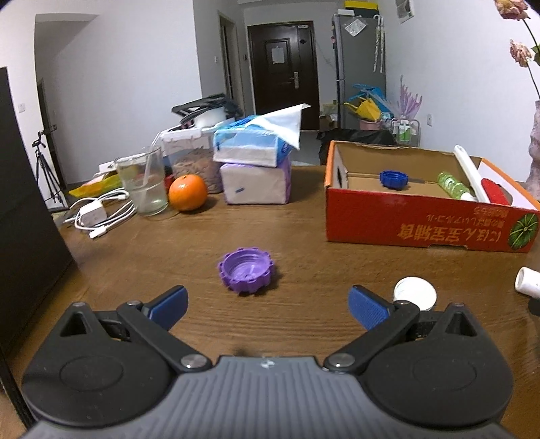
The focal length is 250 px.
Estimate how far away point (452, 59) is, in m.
0.941
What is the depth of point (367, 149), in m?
0.432
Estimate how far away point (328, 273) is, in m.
0.253
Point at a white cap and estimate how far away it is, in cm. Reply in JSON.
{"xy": [415, 293], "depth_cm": 19.3}
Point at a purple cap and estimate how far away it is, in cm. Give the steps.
Pixel: (245, 272)
Endpoints: (219, 272), (274, 269)
Apparent size = √((274 - 219)² + (272 - 269)²) = 55 px
Actual size ≈ 5.3 cm
Depth = focal length · actual size / apparent size = 250 · 5.3 / 55 = 24.1 cm
